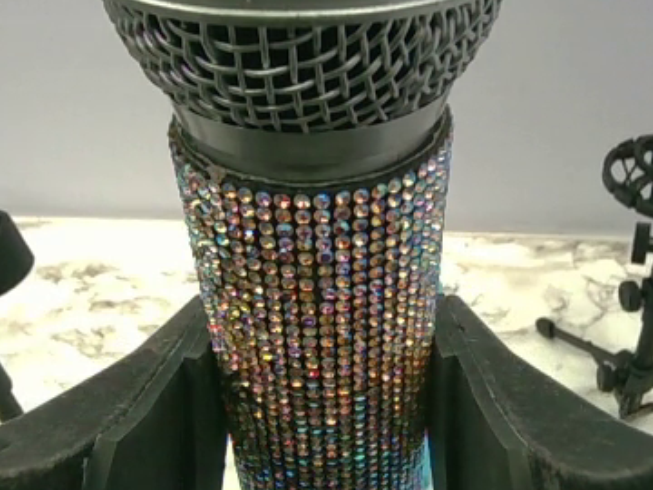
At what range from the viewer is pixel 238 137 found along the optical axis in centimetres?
8.1

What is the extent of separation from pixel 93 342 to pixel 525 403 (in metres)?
0.660

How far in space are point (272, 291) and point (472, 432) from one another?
0.032 m

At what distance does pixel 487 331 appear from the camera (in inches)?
4.60

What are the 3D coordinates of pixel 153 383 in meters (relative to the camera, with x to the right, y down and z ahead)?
(-0.023, 0.019, 0.098)

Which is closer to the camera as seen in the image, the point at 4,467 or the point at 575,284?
the point at 4,467

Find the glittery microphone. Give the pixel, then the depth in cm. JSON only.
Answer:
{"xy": [316, 196], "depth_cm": 8.5}

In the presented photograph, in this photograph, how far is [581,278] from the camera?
0.694 metres

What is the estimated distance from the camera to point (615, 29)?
595mm

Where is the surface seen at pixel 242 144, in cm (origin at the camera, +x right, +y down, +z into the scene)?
(-1.0, -1.2, 8.2)

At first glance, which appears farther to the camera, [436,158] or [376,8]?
[436,158]

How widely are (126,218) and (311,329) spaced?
77.0 centimetres

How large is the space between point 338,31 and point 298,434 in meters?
0.066

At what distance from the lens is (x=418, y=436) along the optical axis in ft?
0.401

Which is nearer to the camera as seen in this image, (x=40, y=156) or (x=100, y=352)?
(x=100, y=352)

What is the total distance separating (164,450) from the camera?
0.318ft

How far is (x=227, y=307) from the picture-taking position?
0.333ft

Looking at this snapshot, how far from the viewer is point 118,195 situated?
81.8cm
